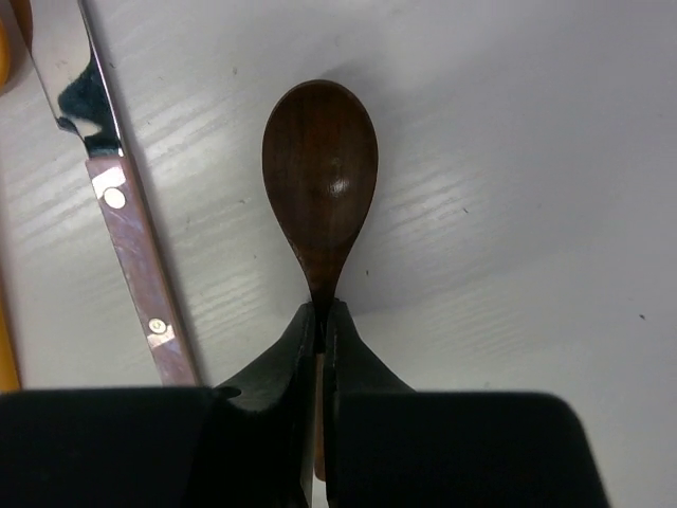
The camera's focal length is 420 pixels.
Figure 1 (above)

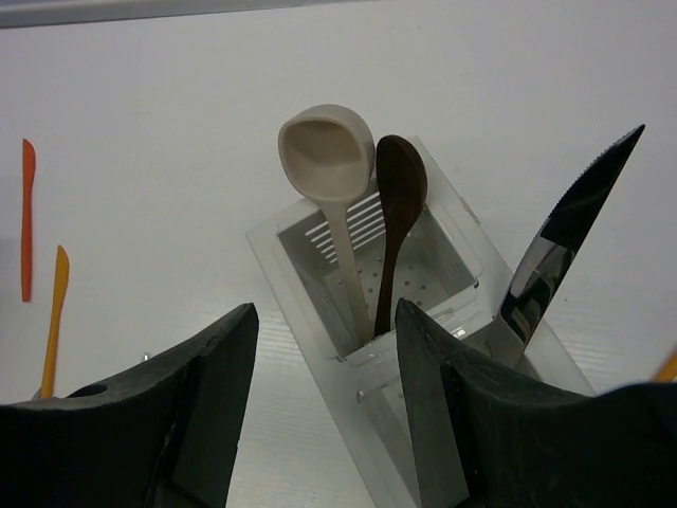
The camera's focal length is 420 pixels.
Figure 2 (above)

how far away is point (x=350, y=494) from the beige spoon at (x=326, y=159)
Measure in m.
approximately 0.239 metres

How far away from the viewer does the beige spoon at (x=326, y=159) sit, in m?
approximately 0.201 metres

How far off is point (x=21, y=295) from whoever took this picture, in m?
approximately 0.400 metres

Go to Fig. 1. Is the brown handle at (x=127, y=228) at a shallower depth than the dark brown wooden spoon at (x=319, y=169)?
no

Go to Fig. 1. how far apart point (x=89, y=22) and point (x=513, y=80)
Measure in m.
approximately 0.117 metres

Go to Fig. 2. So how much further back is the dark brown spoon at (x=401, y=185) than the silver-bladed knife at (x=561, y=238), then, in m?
approximately 0.049 metres

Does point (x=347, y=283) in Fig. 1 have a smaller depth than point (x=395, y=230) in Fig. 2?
yes

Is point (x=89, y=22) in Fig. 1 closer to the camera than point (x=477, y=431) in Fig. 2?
no

